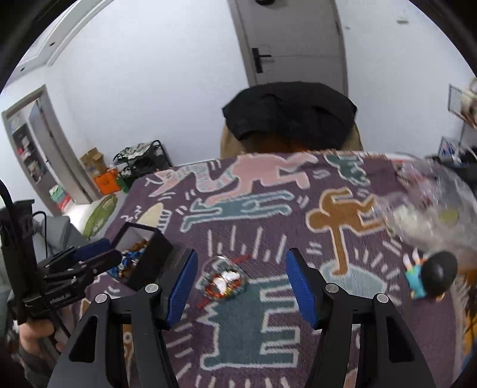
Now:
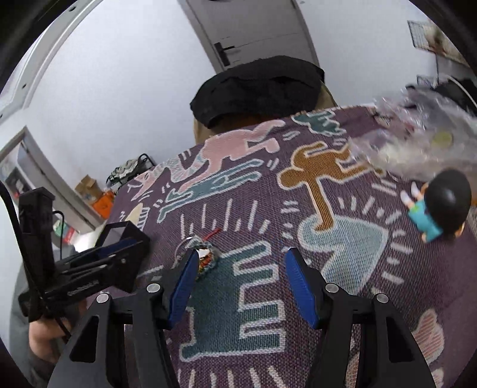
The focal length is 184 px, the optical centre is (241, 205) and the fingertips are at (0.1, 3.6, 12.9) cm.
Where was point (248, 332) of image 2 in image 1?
[268, 350]
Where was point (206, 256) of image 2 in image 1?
[236, 279]
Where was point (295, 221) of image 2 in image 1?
[317, 262]
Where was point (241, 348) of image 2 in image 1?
[260, 361]
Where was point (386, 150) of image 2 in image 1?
[401, 212]
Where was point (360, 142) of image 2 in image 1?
[381, 200]
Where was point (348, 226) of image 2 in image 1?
[358, 275]
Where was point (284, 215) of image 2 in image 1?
[309, 255]
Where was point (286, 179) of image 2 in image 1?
[313, 221]
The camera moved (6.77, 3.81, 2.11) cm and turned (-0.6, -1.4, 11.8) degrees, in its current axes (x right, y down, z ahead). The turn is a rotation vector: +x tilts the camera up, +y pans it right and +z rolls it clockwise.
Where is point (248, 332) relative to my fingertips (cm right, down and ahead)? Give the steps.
Match in image 1: (268, 350)
Lens distortion: too large to triangulate
Depth ~ 15.8 cm
Right of the camera ~ 0.8 cm
Down from the camera ~ 13.2 cm
From the fingertips = (right, down, depth) - fingertips = (0.8, 13.2, 15.8) - (0.1, 3.6, 12.9) = (0.7, 9.6, 2.9) cm
Between the fingers? no
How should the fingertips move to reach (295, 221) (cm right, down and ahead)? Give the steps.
Match in image 1: (317, 262)
Lens distortion: too large to triangulate
Depth ~ 23.0 cm
Right of the camera ~ 7.0 cm
Down from the camera ~ 2.0 cm
From the fingertips = (right, down, depth) - fingertips = (7.0, 2.0, 23.0) - (0.1, 3.6, 12.9) = (6.9, -1.6, 10.1) cm
Between the fingers? no
